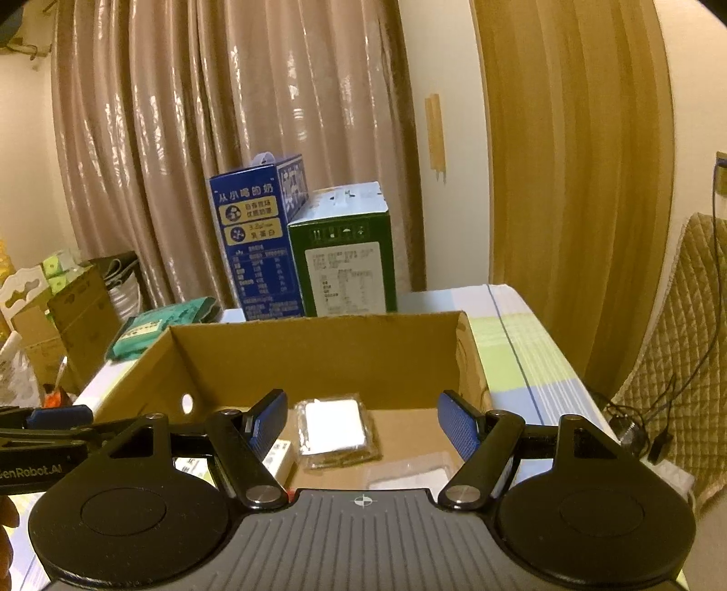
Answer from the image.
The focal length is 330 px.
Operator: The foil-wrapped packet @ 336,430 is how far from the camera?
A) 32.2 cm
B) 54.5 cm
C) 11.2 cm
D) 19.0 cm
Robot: A
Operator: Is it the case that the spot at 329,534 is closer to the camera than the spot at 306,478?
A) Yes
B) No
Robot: A
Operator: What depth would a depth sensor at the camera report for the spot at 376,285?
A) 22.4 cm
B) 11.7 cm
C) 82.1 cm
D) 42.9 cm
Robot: D
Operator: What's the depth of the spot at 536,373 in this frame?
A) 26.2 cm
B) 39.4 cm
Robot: B
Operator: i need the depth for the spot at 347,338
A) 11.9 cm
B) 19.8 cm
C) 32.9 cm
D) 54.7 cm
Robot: C
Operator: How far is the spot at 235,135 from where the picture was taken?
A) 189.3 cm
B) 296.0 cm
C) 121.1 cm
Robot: C
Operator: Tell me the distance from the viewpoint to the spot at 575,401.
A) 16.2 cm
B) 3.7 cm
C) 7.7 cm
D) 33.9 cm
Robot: D
